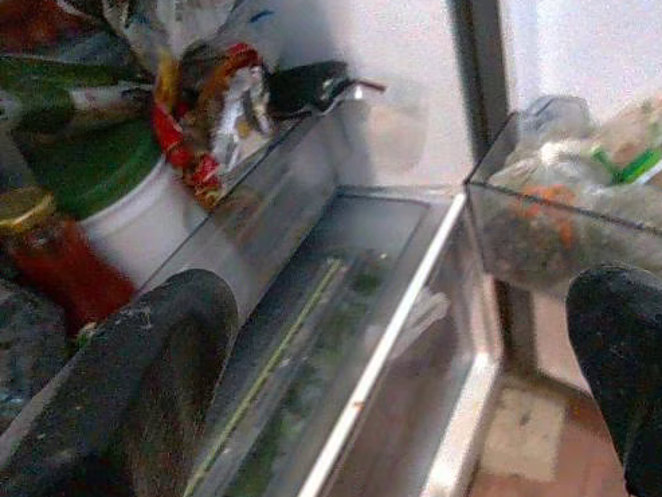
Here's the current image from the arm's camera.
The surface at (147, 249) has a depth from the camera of 403 mm.
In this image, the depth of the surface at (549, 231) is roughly 350 mm.
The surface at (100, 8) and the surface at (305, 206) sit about 237 mm from each other.
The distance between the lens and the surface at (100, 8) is 416 mm.
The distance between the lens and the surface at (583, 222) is 335 mm.
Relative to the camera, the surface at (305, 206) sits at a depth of 548 mm.
